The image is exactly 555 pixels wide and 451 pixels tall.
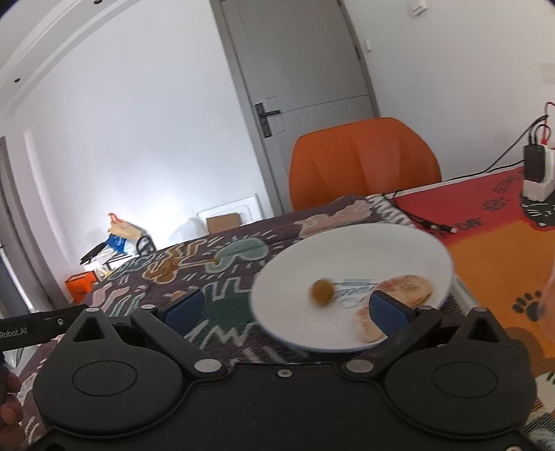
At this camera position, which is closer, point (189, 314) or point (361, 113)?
point (189, 314)

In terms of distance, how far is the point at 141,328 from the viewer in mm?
71

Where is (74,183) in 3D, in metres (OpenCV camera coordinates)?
(-1.856, -0.413, 1.700)

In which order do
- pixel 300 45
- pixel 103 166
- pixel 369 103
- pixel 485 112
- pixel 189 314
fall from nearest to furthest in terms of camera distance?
pixel 189 314 → pixel 485 112 → pixel 300 45 → pixel 369 103 → pixel 103 166

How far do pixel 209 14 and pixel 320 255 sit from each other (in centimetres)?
189.9

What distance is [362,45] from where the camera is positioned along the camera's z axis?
4.392 ft

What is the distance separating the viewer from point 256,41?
138.2 cm

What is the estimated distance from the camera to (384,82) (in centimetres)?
129.9

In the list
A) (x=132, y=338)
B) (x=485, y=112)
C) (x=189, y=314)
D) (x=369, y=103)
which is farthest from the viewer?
(x=369, y=103)

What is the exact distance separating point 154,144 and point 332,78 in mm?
1318

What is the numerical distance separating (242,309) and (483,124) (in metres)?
0.93

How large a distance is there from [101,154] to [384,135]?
79.54 inches

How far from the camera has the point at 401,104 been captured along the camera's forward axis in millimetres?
1217

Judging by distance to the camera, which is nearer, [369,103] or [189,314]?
[189,314]

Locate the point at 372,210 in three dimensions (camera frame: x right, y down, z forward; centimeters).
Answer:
(15.3, -3.4, 43.5)

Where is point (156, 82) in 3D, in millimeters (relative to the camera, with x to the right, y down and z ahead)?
(-915, -1045, 1459)

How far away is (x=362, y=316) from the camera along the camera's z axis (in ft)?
0.68

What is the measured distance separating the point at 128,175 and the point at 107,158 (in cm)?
25.5

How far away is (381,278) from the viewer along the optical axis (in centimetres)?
27.1

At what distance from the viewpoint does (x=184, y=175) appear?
5.639 feet

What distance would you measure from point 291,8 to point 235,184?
134.1cm

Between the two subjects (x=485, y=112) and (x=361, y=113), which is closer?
(x=485, y=112)

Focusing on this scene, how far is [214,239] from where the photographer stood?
0.55m
